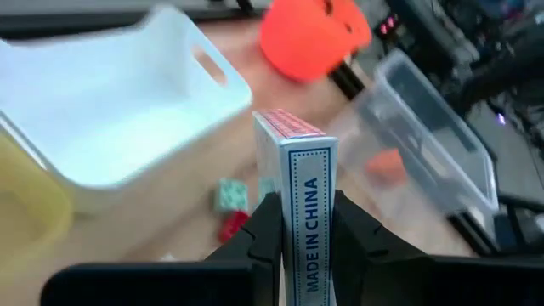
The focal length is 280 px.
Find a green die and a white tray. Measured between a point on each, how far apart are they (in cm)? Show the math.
Green die: at (231, 200), depth ≈ 29.2 cm
White tray: at (112, 97), depth ≈ 29.0 cm
Difference across the image ≈ 16.7 cm
Depth difference = 29.2 - 29.0 = 0.2 cm
Distance = sqrt(difference across the image^2 + depth difference^2) = sqrt(16.7^2 + 0.2^2) = 16.7 cm
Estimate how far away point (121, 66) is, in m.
0.296
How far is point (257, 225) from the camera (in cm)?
7.6
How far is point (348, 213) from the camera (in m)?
0.082
